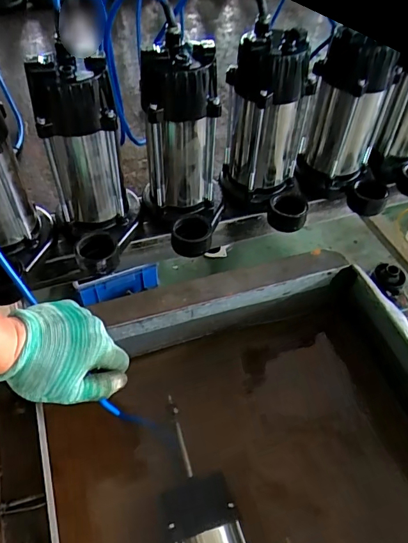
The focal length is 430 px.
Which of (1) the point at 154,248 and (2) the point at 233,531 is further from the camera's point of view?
(1) the point at 154,248

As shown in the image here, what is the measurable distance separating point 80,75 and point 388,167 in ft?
1.683

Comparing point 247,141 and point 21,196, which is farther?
point 247,141

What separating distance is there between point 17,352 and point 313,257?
41.4 centimetres

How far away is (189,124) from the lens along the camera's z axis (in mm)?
523

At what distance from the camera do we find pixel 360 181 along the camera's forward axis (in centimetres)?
67.6

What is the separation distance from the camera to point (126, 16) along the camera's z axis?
4.097ft

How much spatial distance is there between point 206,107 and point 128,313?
270 millimetres

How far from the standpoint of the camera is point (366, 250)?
181.1 centimetres

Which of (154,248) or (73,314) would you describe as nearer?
(73,314)

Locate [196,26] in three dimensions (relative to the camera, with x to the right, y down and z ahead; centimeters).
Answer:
(-2.2, -72.4, 127.0)

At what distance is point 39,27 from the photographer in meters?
1.082

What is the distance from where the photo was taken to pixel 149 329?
563 mm

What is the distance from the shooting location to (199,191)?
0.613 meters

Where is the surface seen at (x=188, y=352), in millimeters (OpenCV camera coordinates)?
(-23, 122, 643)

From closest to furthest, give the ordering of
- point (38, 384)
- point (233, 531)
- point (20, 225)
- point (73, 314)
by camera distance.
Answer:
point (38, 384) < point (73, 314) < point (233, 531) < point (20, 225)

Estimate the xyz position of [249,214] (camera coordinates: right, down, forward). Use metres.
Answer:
(0.071, -0.089, 0.668)

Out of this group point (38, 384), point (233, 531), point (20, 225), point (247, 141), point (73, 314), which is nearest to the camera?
point (38, 384)

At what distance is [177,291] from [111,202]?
0.493 ft

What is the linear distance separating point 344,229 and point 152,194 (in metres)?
1.397

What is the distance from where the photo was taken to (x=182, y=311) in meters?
0.558

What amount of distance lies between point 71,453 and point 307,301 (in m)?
0.405

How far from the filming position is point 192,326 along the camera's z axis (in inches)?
23.43
